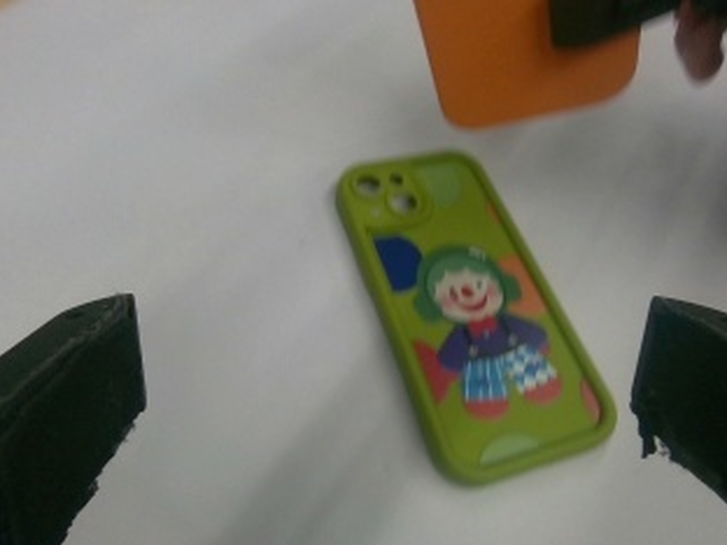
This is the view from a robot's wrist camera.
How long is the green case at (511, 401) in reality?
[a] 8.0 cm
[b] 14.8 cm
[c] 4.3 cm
b
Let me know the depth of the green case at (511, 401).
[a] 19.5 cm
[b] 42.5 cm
a
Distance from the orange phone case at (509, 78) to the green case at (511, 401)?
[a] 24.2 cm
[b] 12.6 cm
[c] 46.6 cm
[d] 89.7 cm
b
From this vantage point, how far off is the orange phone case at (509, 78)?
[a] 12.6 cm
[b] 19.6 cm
b
